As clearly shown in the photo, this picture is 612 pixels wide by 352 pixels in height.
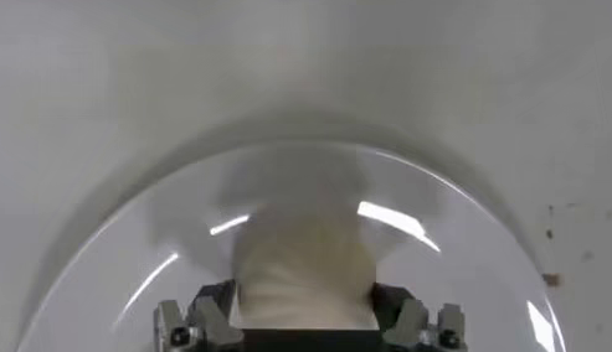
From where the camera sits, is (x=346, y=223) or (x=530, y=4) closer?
(x=346, y=223)

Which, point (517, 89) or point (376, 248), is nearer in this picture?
point (376, 248)

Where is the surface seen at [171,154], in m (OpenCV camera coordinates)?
(-0.078, -0.013, 0.233)

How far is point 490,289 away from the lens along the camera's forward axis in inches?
9.79

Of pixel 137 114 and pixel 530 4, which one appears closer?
pixel 137 114

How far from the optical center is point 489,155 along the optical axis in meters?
0.268

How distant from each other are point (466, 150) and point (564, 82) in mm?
83

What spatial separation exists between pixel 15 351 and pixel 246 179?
16.0 centimetres

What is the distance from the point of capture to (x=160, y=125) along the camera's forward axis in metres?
0.232

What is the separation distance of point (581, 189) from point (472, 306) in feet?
0.367

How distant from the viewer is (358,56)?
0.838 ft

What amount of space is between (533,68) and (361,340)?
21.8cm

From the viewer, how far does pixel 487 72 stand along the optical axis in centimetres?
27.0

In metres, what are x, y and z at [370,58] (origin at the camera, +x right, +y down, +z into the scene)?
(0.039, -0.072, 0.257)

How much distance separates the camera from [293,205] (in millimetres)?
238

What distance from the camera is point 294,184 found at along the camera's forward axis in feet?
0.757

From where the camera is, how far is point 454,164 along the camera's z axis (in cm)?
26.3

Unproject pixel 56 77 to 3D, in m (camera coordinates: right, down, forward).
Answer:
(-0.142, -0.056, 0.224)

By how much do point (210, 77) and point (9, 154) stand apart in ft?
0.395

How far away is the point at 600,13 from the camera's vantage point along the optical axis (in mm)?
286

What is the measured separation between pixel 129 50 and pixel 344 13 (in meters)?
0.130
